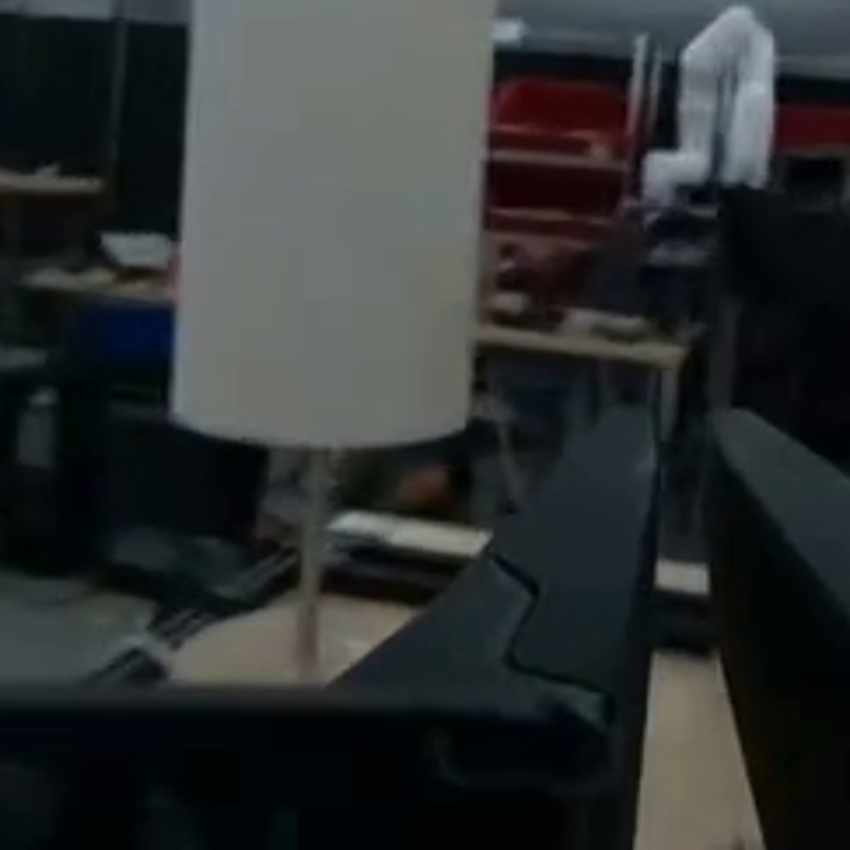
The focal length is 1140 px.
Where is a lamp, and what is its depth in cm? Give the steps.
Position in the image: (341, 26)
Endpoints: (180, 293), (473, 308)
Apparent size = √((473 - 180)² + (308 - 293)²) = 293 px
True size ≈ 14.7 cm
Distance from the camera = focal length · true size / apparent size = 1140 · 14.7 / 293 = 57.2 cm
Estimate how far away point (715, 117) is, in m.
2.920
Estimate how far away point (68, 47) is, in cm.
429.5
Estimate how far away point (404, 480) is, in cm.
250.3
